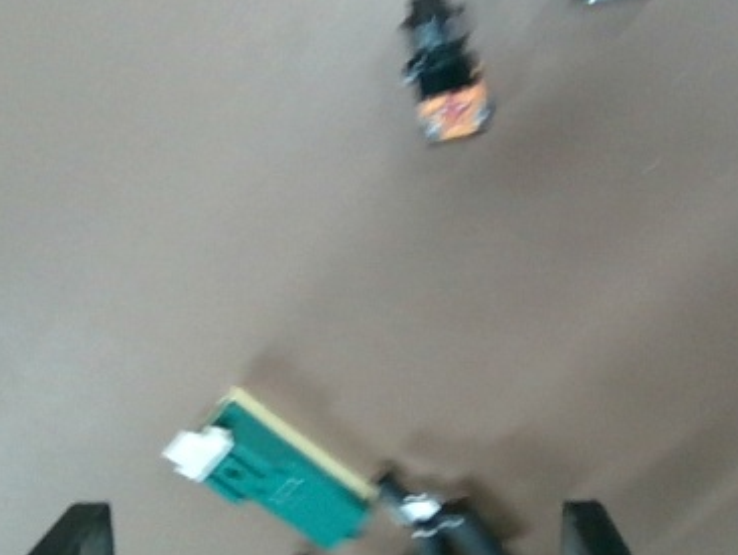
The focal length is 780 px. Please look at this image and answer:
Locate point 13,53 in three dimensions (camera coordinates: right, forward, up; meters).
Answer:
(-0.205, 0.448, 0.130)

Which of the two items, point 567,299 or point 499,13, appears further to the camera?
point 567,299

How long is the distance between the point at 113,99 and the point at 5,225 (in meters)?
0.112

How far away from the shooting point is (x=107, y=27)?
1.431 ft

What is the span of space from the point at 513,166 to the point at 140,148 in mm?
219

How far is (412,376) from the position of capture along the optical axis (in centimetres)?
49.8

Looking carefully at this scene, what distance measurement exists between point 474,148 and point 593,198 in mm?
74

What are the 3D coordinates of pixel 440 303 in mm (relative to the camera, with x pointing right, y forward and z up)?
(44, 477, -16)

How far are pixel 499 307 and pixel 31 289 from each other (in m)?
0.297

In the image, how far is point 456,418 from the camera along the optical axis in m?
0.507

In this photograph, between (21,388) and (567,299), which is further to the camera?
(21,388)

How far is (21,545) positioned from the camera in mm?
588

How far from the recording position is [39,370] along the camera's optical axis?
0.527 meters

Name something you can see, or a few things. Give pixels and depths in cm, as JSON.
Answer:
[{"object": "switch", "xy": [271, 469], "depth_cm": 49.0}]

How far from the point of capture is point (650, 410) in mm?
490

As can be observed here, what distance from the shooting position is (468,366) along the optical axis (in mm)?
492

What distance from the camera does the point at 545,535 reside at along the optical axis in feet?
1.755

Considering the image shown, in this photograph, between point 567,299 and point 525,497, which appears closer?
point 567,299
